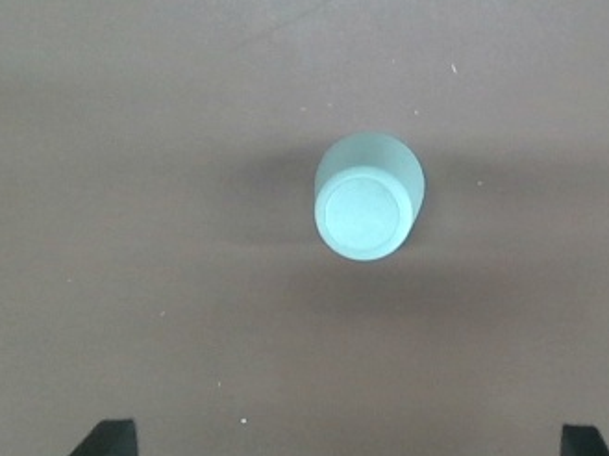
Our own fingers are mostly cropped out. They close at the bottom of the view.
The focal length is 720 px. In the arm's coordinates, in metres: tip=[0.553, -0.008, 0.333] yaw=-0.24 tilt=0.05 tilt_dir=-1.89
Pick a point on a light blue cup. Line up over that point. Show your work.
Light blue cup: pixel (369, 186)
Going straight down, the gripper lands at: (383, 212)
Error right in the image ≈ -0.008 m
Error up in the image ≈ 0.016 m
Image right, in the arm's axes = (cos(yaw), sin(yaw)) = (cos(-0.24), sin(-0.24)) = (0.971, -0.238)
Image up, in the arm's axes = (-sin(yaw), cos(yaw)) = (0.238, 0.971)
Move = error right × image right + error up × image up = -0.008 × (0.971, -0.238) + 0.016 × (0.238, 0.971) = (-0.004, 0.017) m
Goal = tip + move = (0.553, -0.008) + (-0.004, 0.017) = (0.549, 0.009) m
Length of the move = √((-0.004)² + 0.017²) = 0.017 m
Lined up already (within 0.02 m)? 0.017 < 0.02, so yes
